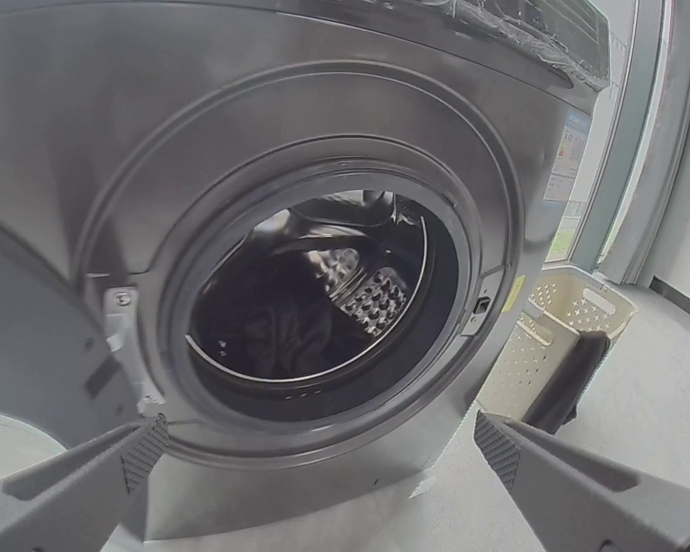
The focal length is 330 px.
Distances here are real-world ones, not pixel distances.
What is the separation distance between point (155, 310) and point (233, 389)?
0.179m

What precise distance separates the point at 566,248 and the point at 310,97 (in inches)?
82.94

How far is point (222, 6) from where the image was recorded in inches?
5.35

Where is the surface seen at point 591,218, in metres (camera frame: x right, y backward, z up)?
(1.445, -1.661, 0.312)

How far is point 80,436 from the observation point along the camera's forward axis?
0.152 metres

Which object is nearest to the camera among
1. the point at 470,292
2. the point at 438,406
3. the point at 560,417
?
the point at 470,292

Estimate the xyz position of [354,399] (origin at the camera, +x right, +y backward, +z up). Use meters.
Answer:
(0.014, -0.415, -0.160)

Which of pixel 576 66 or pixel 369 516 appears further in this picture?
pixel 369 516

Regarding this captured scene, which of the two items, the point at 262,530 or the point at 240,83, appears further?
the point at 262,530

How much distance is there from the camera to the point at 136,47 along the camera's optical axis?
0.129m

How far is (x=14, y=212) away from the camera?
0.460 ft

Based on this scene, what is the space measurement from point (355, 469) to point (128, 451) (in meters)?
0.500

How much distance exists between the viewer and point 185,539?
0.445m

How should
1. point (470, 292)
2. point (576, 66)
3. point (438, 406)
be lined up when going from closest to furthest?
1. point (576, 66)
2. point (470, 292)
3. point (438, 406)

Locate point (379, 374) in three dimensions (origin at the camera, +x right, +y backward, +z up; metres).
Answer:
(0.047, -0.433, -0.131)

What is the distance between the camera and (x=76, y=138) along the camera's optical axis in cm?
13.9

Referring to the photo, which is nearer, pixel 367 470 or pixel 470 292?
pixel 470 292

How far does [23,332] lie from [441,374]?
459 millimetres

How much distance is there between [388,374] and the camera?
426 mm

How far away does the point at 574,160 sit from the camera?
0.333m

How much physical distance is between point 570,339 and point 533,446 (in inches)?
26.51

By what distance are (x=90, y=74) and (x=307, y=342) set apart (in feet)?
1.320

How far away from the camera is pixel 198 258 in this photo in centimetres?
21.7
